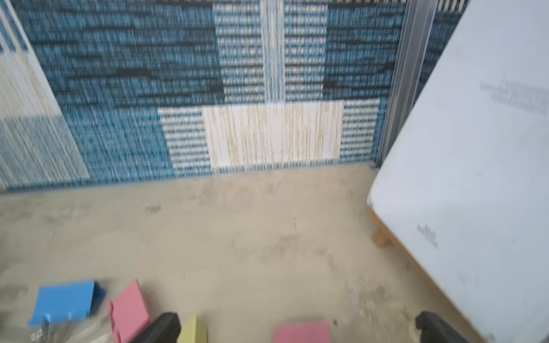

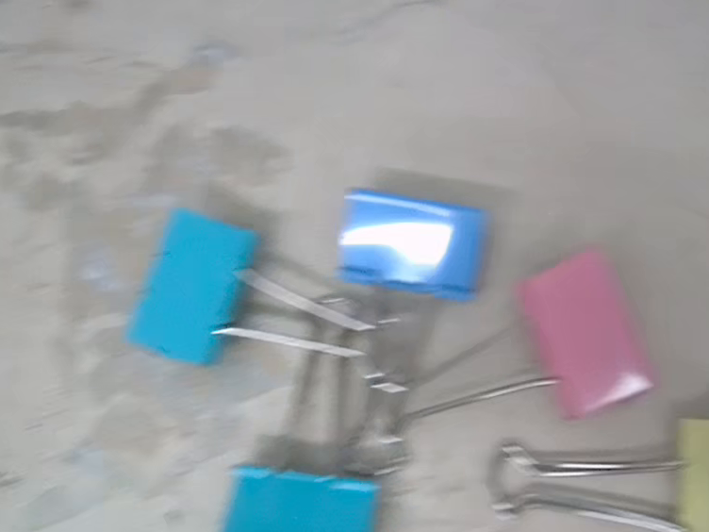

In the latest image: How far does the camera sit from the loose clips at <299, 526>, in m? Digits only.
0.210
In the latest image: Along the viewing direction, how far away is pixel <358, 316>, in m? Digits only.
0.253
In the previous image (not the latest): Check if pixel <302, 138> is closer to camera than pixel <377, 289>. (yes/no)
no
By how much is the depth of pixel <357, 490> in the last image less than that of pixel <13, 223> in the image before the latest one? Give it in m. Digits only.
0.180
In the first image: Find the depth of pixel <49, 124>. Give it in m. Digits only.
0.454
